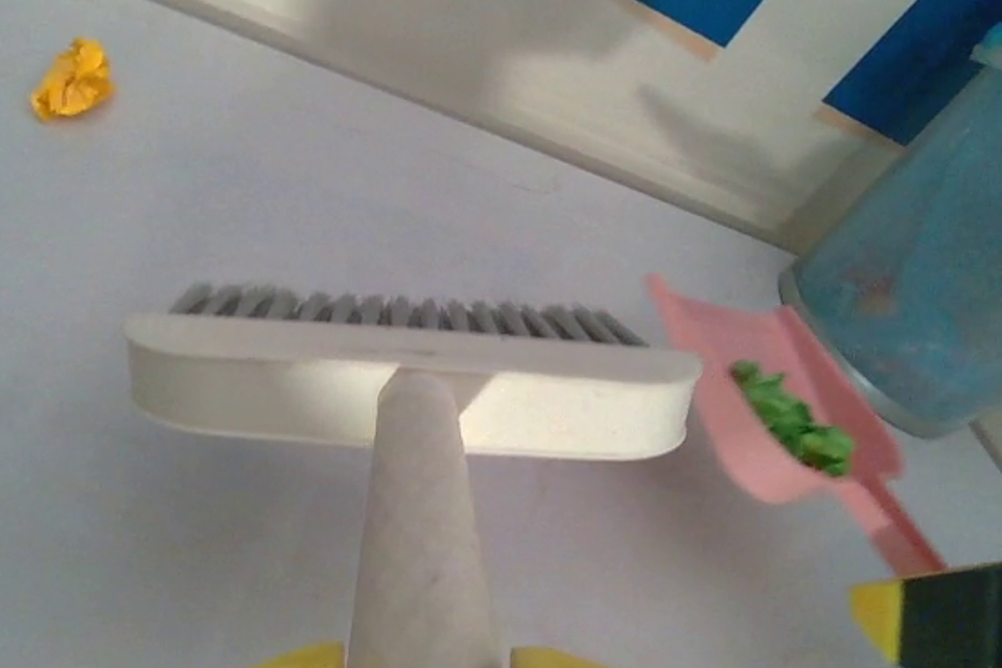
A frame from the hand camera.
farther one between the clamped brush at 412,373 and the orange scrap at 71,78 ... The orange scrap.
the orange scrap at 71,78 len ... 5.0 centimeters.
